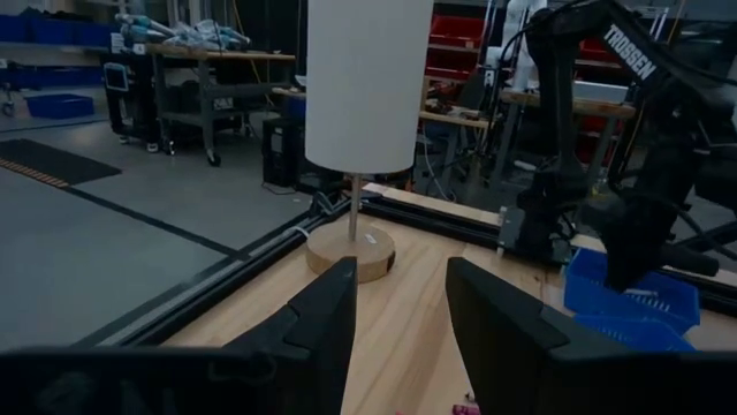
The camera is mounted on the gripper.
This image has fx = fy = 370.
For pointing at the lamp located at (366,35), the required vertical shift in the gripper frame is up.
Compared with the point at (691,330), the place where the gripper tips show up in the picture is higher.
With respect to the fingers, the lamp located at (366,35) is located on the left.
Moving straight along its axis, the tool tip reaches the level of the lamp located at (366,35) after 37 centimeters.
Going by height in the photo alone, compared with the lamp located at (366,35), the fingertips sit lower.
